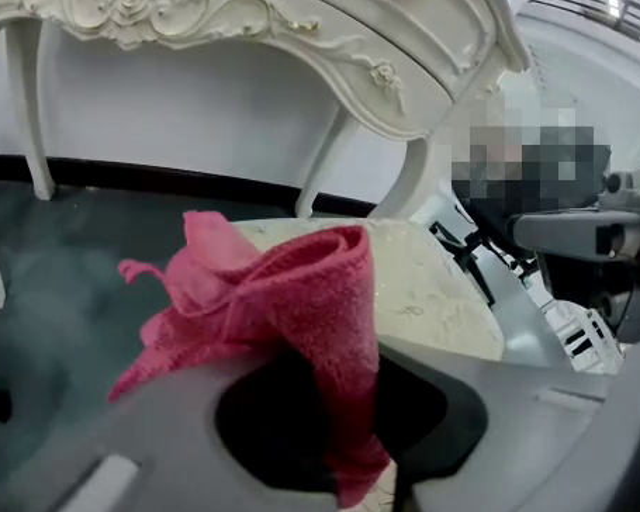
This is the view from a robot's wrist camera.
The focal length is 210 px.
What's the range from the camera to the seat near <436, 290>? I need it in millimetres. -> Roughly 224 millimetres
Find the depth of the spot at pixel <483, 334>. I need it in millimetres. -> Roughly 208 millimetres
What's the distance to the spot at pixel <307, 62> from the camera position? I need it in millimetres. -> Roughly 158 millimetres
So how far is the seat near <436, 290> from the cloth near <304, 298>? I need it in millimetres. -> Roughly 202 millimetres
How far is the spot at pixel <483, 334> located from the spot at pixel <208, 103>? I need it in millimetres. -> Roughly 789 millimetres
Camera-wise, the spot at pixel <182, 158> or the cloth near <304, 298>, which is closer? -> The cloth near <304, 298>
